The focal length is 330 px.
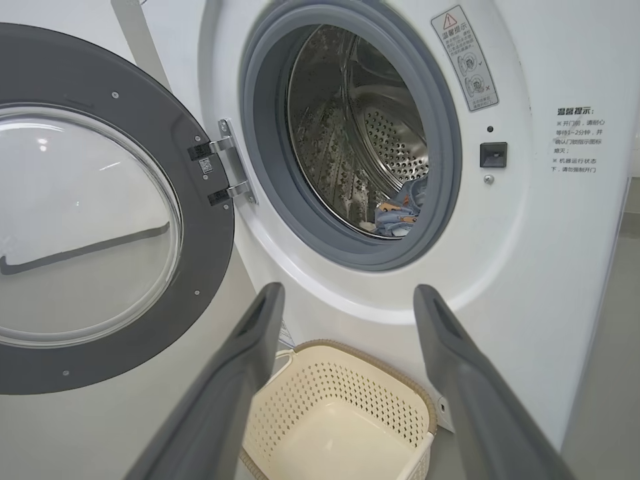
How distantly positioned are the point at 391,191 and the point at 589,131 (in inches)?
17.99

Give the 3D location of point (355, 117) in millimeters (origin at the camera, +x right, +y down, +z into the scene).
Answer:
(73, -245, 645)

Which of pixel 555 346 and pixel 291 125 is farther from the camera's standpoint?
pixel 291 125

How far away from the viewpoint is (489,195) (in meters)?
0.286

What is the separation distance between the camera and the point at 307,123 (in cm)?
56.5

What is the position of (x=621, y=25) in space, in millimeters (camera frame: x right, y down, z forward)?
(174, -125, 168)

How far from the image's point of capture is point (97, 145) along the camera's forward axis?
0.411m

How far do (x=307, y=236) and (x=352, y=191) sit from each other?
0.196 metres

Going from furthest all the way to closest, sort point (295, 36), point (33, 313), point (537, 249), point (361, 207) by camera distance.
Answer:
point (361, 207), point (33, 313), point (295, 36), point (537, 249)

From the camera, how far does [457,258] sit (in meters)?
0.341

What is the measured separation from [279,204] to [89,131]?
253 mm

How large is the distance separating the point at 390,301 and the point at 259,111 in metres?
0.317

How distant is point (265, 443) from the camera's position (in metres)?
0.527

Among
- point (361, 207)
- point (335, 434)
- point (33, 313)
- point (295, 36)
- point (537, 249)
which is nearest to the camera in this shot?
point (537, 249)

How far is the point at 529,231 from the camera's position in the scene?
0.857 feet

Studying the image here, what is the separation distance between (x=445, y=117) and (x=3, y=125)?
47.2 cm

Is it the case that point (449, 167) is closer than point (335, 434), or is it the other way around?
point (449, 167)

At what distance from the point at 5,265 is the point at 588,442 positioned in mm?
807

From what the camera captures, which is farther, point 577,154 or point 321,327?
point 321,327

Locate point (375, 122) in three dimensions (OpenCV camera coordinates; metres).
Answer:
(0.113, -0.233, 0.637)

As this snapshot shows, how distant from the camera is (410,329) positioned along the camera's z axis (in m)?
0.417

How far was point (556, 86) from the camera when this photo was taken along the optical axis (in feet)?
0.665

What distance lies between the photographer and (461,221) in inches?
12.53
